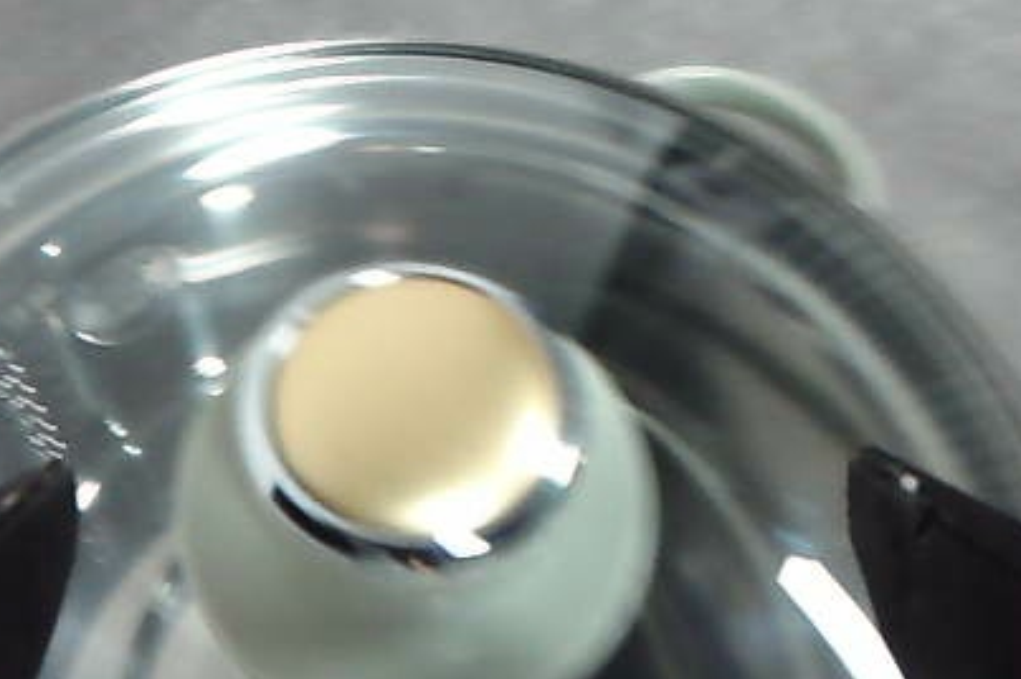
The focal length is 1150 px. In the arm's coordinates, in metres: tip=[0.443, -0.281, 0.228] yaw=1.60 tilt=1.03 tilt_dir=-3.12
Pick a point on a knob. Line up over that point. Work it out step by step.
Knob: at (421, 500)
Where the gripper would land: (463, 580)
Offset right in the image ≈ -0.006 m
Offset up in the image ≈ 0.009 m
Image right, in the arm's axes = (cos(yaw), sin(yaw)) = (cos(1.60), sin(1.60)) = (-0.029, 1.000)
Image up, in the arm's axes = (-sin(yaw), cos(yaw)) = (-1.000, -0.029)
Move = offset right × image right + offset up × image up = -0.006 × (-0.029, 1.000) + 0.009 × (-1.000, -0.029) = (-0.009, -0.006) m
Goal = tip + move = (0.443, -0.281) + (-0.009, -0.006) = (0.434, -0.287) m
Distance to move = √((-0.009)² + (-0.006)²) = 0.011 m
Lined up already (within 0.02 m)? 0.011 < 0.02, so yes
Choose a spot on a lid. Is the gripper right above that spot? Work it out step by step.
Lid: at (95, 285)
Where the gripper would land: (463, 580)
Offset right in the image ≈ -0.078 m
Offset up in the image ≈ 0.086 m
Image right, in the arm's axes = (cos(yaw), sin(yaw)) = (cos(1.60), sin(1.60)) = (-0.029, 1.000)
Image up, in the arm's axes = (-sin(yaw), cos(yaw)) = (-1.000, -0.029)
Move = offset right × image right + offset up × image up = -0.078 × (-0.029, 1.000) + 0.086 × (-1.000, -0.029) = (-0.084, -0.080) m
Goal = tip + move = (0.443, -0.281) + (-0.084, -0.080) = (0.359, -0.361) m
Distance to move = √((-0.084)² + (-0.080)²) = 0.116 m
Lined up (within 0.02 m)? 0.116 ≥ 0.02, so no
